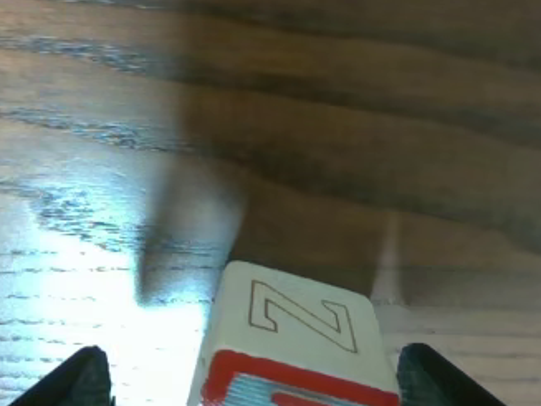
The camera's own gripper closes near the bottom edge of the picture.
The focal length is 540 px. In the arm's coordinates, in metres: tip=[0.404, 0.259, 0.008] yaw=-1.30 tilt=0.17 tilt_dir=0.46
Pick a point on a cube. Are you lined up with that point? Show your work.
Cube: pixel (293, 398)
Where the gripper would land: (245, 387)
Offset right in the image ≈ 0.007 m
Offset up in the image ≈ 0.008 m (as if seen from straight overhead; perspective puts the point's pixel below the landing spot)
Image right, in the arm's axes = (cos(yaw), sin(yaw)) = (cos(-1.30), sin(-1.30)) = (0.267, -0.964)
Image up, in the arm's axes = (-sin(yaw), cos(yaw)) = (0.964, 0.267)
Move = offset right × image right + offset up × image up = 0.007 × (0.267, -0.964) + 0.008 × (0.964, 0.267) = (0.010, -0.005) m
Target = tip + move = (0.404, 0.259) + (0.010, -0.005) = (0.414, 0.254) m
Length of the move = √(0.010² + (-0.005)²) = 0.011 m
Lined up (within 0.02 m)? 0.011 < 0.02, so yes
